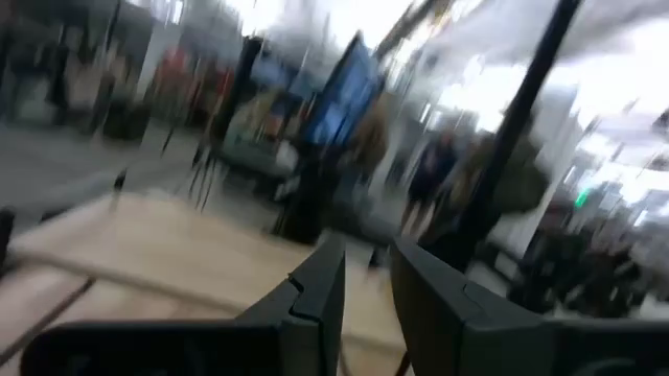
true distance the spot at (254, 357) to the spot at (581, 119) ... 2.88m.
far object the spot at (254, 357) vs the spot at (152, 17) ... The spot at (152, 17).
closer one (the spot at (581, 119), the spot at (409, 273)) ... The spot at (409, 273).
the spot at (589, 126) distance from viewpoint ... 2.33m.
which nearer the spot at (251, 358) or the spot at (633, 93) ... The spot at (251, 358).
